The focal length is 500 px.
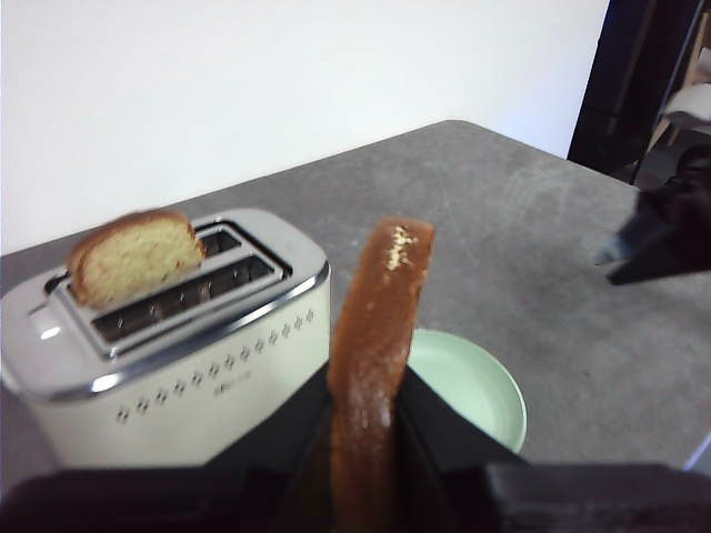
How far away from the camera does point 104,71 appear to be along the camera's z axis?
2.384ft

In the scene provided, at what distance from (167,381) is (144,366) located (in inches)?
0.81

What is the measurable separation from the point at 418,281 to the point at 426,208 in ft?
2.600

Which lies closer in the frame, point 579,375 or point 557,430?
point 557,430

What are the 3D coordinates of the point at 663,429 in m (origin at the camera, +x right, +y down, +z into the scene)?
(0.311, 0.168, 0.526)

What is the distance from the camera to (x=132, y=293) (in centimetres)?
40.8

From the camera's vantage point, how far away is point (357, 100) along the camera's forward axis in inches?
41.20

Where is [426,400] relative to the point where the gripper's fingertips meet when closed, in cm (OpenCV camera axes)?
(1.3, 0.0, -3.1)

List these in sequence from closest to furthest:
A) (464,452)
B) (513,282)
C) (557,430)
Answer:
1. (464,452)
2. (557,430)
3. (513,282)

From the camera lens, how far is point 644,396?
1.837 feet

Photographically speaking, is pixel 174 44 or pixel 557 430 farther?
pixel 174 44

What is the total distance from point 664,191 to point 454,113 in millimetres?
898

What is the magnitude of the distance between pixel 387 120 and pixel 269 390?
32.67 inches

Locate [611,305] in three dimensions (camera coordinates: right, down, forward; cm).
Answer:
(33.4, 5.2, 68.4)

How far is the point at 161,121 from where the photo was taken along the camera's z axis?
0.813 meters

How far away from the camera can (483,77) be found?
127.7cm

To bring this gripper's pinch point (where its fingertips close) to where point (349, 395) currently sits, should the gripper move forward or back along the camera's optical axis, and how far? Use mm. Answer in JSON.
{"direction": "back", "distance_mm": 32}

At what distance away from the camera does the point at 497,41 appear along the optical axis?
1.241m

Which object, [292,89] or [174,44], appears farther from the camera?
[292,89]

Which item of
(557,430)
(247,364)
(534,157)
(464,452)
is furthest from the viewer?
(534,157)

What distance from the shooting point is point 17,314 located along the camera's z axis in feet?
1.263

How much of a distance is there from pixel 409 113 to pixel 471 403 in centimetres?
80.4

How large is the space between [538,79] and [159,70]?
1079 mm

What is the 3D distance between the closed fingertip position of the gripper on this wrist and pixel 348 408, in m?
0.033

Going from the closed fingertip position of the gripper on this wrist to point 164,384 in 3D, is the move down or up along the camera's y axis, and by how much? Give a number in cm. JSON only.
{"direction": "down", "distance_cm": 5.7}

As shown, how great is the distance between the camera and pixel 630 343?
2.055 feet

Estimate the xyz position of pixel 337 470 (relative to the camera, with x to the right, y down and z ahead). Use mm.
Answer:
(-5, 40, 100)
